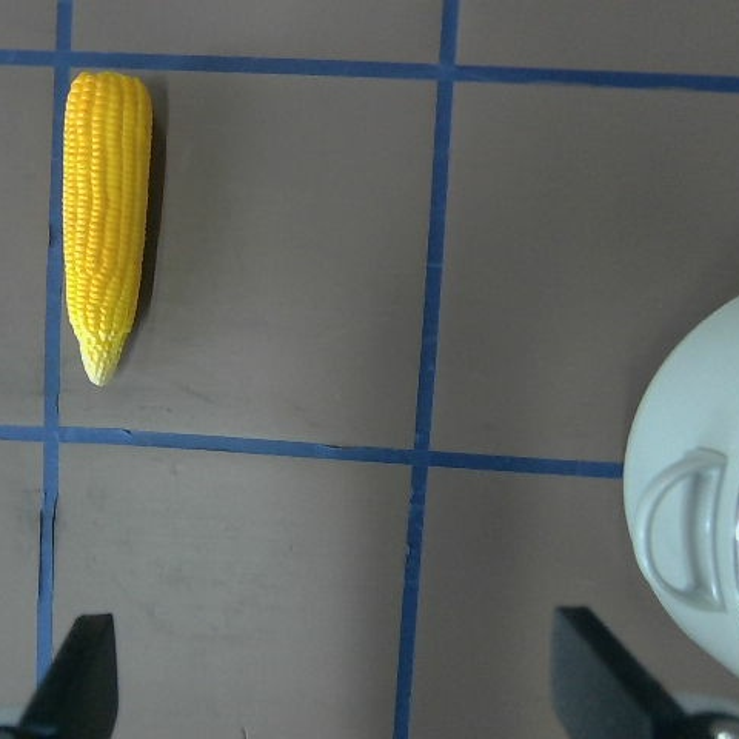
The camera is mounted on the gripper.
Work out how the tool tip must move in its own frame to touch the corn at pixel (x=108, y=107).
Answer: 105 mm left, then 181 mm up, then 264 mm forward
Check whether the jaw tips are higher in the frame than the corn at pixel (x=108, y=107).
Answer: nope
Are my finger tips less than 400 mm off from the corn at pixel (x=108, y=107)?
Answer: yep
